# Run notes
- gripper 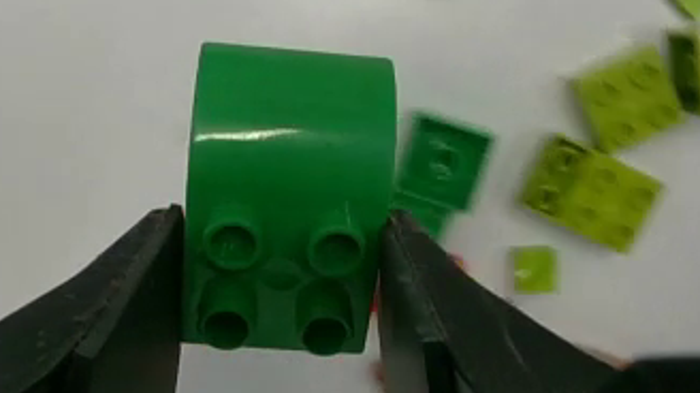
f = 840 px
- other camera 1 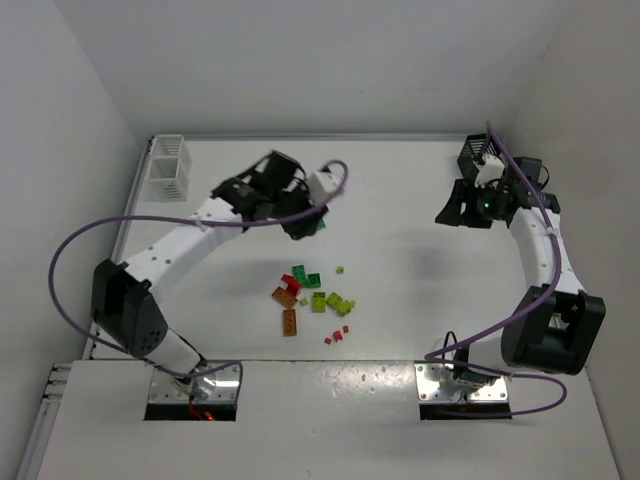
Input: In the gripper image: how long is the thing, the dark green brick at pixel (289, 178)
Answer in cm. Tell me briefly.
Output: 5.1 centimeters, roughly.
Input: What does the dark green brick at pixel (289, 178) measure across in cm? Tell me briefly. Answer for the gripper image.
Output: Close to 3.3 centimeters.
